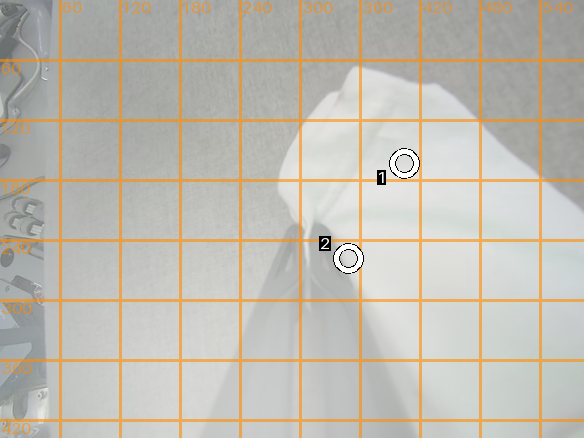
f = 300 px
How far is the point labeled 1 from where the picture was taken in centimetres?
The depth is 9.6 centimeters.

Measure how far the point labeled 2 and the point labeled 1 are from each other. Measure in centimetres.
Estimated: 3.6 centimeters.

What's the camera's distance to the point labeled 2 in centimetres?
Close to 9.7 centimeters.

